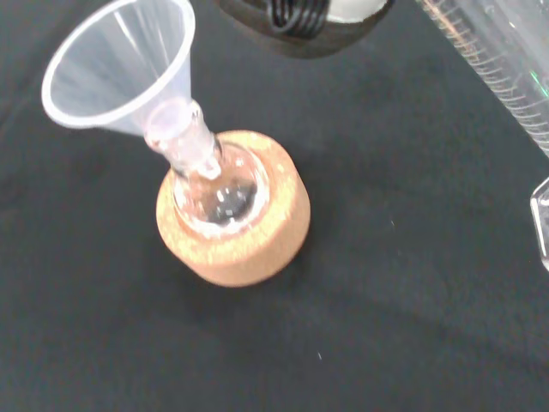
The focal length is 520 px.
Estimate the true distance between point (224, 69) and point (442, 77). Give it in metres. 0.143 m
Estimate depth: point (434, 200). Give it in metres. 0.269 m
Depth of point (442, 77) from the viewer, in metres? 0.302 m
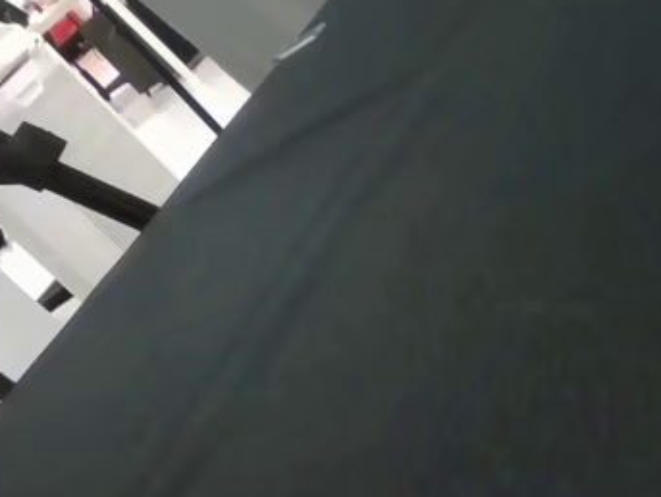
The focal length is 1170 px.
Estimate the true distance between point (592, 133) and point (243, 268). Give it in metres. 0.199 m
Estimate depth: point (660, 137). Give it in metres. 0.330 m
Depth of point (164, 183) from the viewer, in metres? 2.913 m
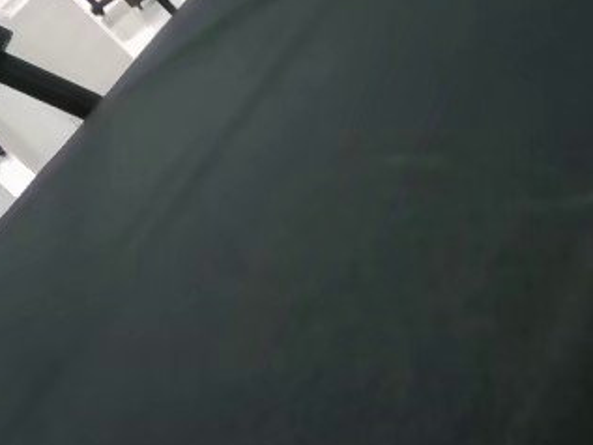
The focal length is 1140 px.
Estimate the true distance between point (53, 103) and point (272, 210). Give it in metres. 0.444 m
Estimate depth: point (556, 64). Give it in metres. 0.275 m
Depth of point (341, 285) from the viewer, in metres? 0.272 m
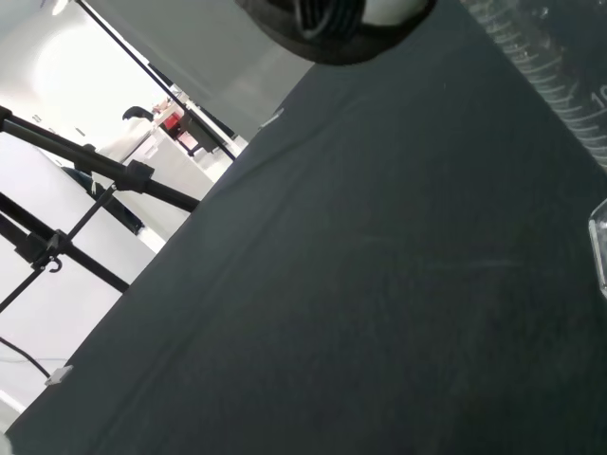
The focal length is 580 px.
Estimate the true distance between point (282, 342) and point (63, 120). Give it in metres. 7.739 m
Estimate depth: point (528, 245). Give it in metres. 0.197 m
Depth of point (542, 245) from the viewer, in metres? 0.192 m
